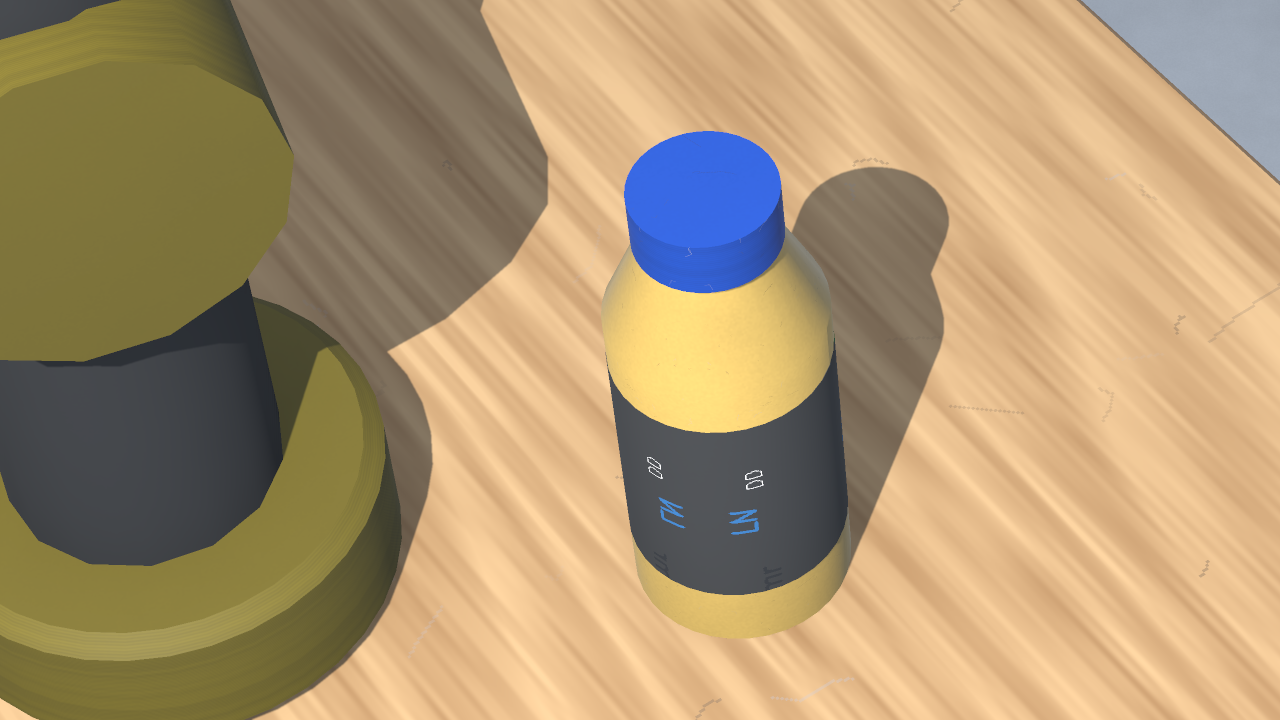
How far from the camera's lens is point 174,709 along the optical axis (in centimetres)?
92.5

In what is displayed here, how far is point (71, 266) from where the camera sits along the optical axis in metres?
0.83

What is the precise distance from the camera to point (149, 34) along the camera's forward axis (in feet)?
2.66

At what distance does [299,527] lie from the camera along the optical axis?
0.93m

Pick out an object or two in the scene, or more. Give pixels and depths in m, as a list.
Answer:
- bottle [725,394]: 0.881 m

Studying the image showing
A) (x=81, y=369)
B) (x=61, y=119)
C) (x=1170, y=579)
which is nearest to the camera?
(x=61, y=119)

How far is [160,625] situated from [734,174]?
15.0cm

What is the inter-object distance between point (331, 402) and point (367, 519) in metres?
0.03

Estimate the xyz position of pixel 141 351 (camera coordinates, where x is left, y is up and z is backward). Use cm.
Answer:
(9.5, 0.2, -87.5)

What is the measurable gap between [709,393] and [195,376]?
0.10 meters

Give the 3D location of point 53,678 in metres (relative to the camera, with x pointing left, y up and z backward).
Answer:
(0.118, -0.064, -0.921)

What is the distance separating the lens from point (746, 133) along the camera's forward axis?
3.386ft

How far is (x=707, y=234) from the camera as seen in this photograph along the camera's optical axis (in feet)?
2.83

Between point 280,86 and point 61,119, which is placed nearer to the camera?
point 61,119

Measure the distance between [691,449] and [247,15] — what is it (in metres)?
0.23

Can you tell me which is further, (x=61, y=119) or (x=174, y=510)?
(x=174, y=510)

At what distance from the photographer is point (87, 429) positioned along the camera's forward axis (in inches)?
35.01

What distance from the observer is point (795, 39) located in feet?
3.44
